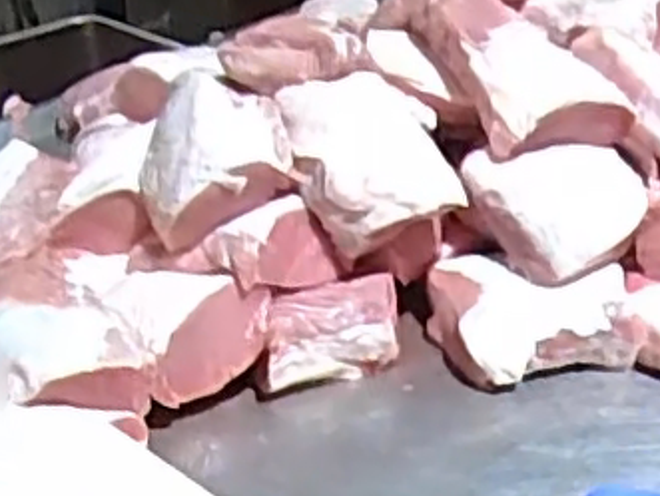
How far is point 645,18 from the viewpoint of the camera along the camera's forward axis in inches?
42.77

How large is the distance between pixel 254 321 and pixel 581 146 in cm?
31.7

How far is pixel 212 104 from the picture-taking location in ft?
3.203

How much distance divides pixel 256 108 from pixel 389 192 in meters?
0.142

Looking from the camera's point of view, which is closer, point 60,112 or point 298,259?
point 298,259

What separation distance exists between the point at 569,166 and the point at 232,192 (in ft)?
0.947

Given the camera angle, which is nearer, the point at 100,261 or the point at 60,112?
the point at 100,261

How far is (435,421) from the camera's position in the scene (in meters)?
0.897

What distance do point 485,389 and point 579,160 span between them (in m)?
0.219

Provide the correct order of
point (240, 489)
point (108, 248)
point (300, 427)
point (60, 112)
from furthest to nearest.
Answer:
point (60, 112), point (108, 248), point (300, 427), point (240, 489)

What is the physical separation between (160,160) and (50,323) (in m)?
0.180

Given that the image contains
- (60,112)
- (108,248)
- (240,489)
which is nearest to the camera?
(240,489)

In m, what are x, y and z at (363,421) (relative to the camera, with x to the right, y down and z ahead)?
(0.027, 0.139, 0.923)

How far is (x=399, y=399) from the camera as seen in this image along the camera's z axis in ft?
3.040

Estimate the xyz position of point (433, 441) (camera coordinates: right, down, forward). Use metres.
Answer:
(0.079, 0.147, 0.874)

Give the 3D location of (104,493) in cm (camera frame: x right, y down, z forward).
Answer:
(-11.5, 12.5, 58.2)

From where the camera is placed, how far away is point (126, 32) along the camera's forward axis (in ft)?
7.875

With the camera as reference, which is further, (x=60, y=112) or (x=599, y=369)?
(x=60, y=112)

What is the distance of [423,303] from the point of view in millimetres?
1004

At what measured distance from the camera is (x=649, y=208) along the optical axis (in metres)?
0.946

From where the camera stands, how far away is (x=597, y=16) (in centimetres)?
108.9

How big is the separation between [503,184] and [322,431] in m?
0.258

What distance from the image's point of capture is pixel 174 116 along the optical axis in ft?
3.225
